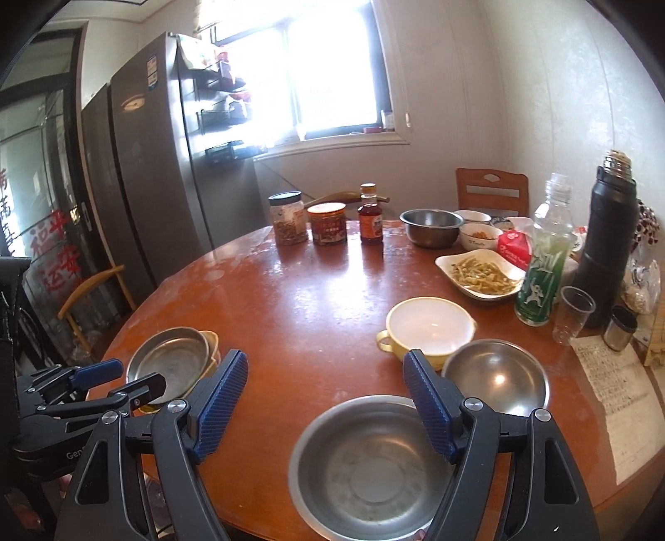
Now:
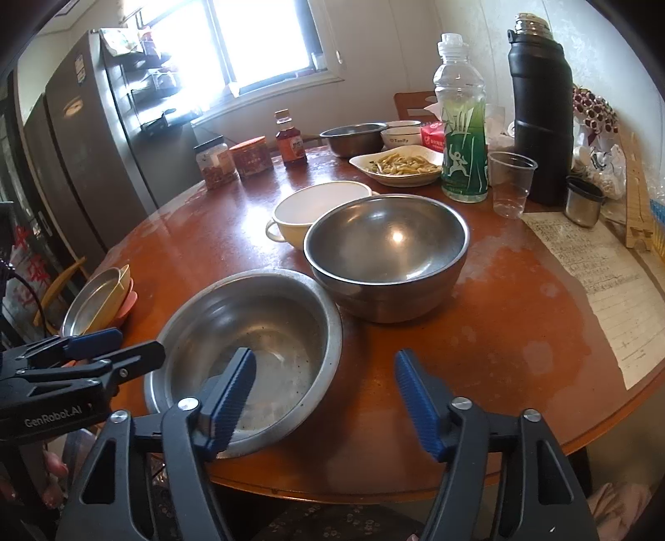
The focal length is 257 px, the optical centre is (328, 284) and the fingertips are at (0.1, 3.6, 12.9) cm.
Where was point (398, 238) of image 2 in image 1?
[499, 380]
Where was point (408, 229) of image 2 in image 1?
[508, 374]
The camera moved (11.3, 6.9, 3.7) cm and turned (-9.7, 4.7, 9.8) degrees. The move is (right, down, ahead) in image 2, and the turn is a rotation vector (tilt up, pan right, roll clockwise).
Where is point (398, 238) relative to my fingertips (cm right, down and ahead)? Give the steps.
In image 1: (499, 380)
Lens distortion: too large to triangulate
Depth by eye ≈ 20.5 cm
Right of the camera ≈ 5.8 cm
Down from the camera ≈ -3.8 cm
Offset = (right, down, depth) − fingertips = (5.8, -3.8, 20.5) − (0.1, 3.6, 12.9) = (5.7, -7.4, 7.6) cm
Would the fingertips close on that exact spot? no
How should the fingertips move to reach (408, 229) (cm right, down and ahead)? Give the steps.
In image 1: (508, 374)
Lens distortion: too large to triangulate
Depth by eye ≈ 20.1 cm
Right of the camera ≈ 6.6 cm
Down from the camera ≈ -4.5 cm
Offset = (right, down, depth) − fingertips = (6.6, -4.5, 20.1) − (0.1, 3.6, 12.9) = (6.5, -8.1, 7.2) cm
Would the fingertips close on that exact spot? no
